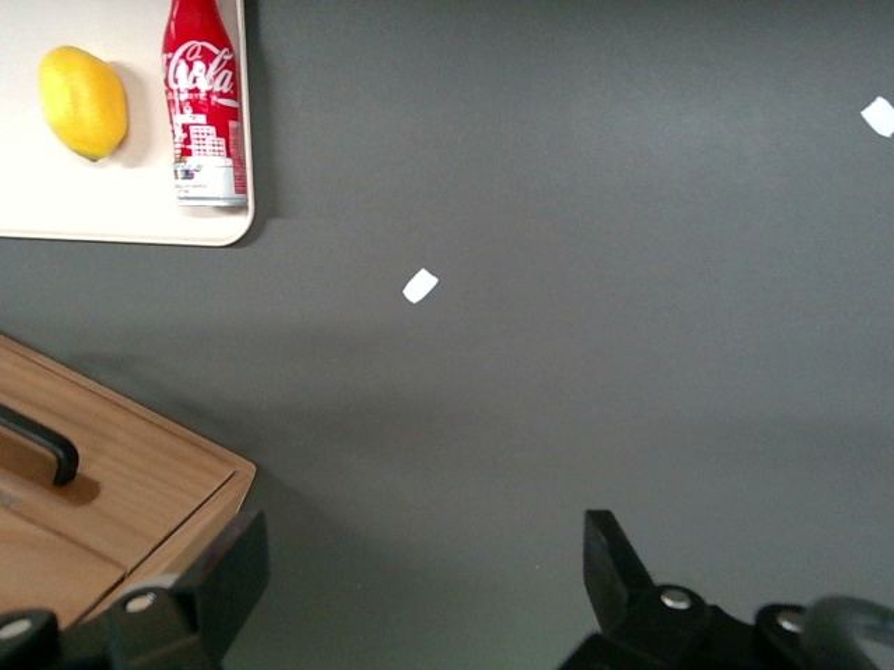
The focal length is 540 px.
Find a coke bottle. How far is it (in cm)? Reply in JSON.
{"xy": [201, 98], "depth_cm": 39.2}
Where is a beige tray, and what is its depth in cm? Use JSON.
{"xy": [84, 196], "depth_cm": 46.5}
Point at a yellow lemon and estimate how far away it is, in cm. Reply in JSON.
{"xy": [84, 101], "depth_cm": 40.6}
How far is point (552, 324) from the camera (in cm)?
45.7
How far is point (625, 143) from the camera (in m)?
0.419
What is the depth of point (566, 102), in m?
0.416
